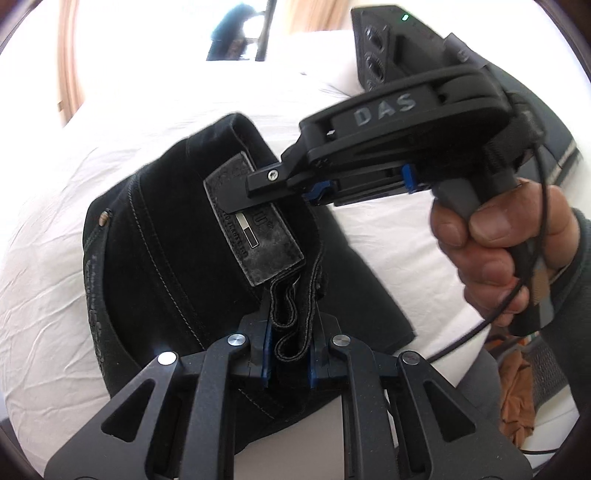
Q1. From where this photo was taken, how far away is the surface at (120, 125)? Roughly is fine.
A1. Around 16 in.

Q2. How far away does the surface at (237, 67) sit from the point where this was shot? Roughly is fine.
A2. Around 42 in.

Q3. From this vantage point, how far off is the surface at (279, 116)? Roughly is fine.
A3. Around 22 in.

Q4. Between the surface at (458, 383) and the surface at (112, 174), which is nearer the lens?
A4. The surface at (458, 383).

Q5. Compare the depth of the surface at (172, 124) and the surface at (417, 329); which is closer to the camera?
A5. The surface at (417, 329).

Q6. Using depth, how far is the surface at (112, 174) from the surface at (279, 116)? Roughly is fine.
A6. Around 18 in.

